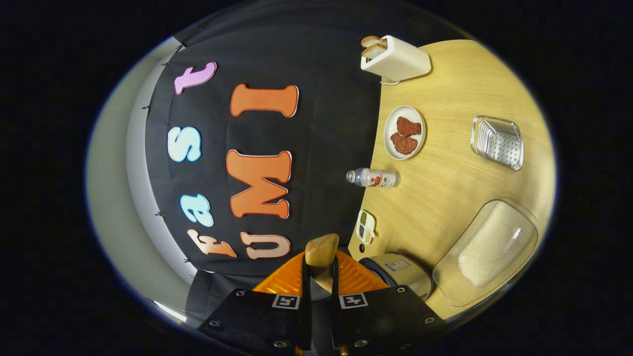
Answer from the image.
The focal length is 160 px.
* **Euclidean the spot at pixel 386,111–the spot at pixel 431,128 (metres):** 0.276
* **camera-to-spot at pixel 386,111 distance (metres):** 0.557
* **lens-to-spot at pixel 283,215 distance (metres):** 0.780
* **closest between the spot at pixel 224,150 and the spot at pixel 396,284:** spot at pixel 396,284
* **distance from camera to the spot at pixel 431,128 (metres):** 0.338
* **the spot at pixel 213,152 to the spot at pixel 396,284 dist (metres):** 0.847
